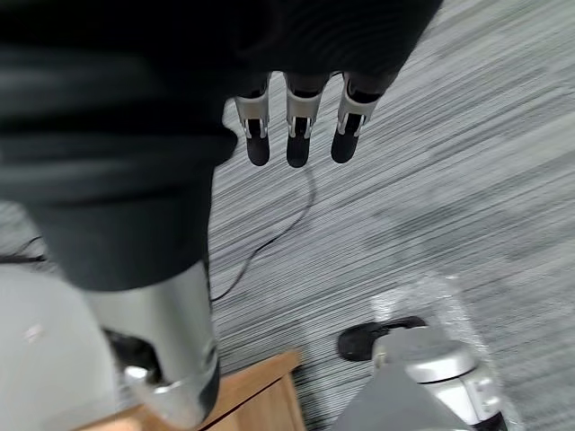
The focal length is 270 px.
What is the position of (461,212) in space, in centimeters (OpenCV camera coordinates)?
(40.4, -3.0, 60.6)

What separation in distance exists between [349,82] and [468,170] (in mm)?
649

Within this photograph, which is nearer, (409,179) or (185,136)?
(185,136)

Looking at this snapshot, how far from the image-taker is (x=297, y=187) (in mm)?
772

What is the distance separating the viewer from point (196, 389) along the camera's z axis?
9.9 cm

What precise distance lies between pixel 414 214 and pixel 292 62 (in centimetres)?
65.7

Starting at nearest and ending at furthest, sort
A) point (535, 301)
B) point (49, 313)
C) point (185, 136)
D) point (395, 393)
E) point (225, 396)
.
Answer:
point (185, 136) < point (395, 393) < point (225, 396) < point (535, 301) < point (49, 313)

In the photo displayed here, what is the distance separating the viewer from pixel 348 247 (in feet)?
2.235

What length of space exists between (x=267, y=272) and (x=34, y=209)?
2.316 ft

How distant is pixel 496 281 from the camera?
557 millimetres

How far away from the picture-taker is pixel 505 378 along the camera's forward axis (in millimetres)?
521

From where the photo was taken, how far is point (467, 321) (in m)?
0.561

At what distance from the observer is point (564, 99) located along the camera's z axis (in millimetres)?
571

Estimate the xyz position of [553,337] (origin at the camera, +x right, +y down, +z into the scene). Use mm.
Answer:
(523, 213, 506)

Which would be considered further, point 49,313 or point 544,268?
point 49,313

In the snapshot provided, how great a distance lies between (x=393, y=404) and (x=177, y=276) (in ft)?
0.643

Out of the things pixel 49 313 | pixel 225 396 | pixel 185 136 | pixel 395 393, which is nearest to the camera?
pixel 185 136

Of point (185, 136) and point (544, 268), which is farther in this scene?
point (544, 268)

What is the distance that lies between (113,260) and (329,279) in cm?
64.7

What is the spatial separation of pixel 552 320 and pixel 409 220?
1.052ft

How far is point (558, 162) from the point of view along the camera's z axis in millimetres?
557

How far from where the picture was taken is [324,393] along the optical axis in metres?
0.629

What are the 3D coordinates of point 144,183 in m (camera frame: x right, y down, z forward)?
(-0.031, -0.010, 0.062)
